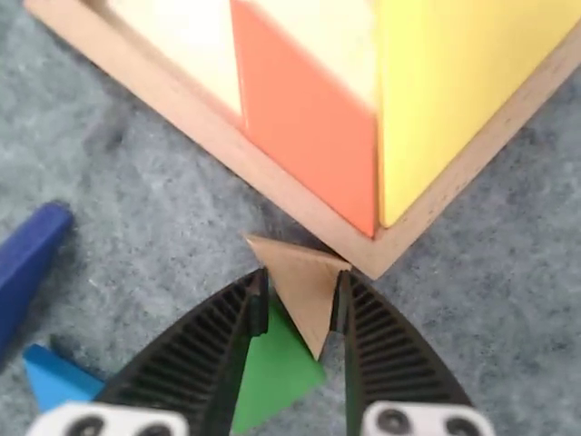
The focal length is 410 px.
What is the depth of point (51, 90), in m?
0.113
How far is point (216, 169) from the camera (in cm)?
12.2
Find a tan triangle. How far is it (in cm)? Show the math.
Location: (303, 295)
Edges: (280, 297), (343, 260)
Apparent size = √((343 − 280)² + (297 − 260)²) = 73 px
True size ≈ 2.2 cm
Depth = focal length × true size ÷ apparent size = 410 × 2.2 ÷ 73 = 12.4 cm
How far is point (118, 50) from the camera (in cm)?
10.6
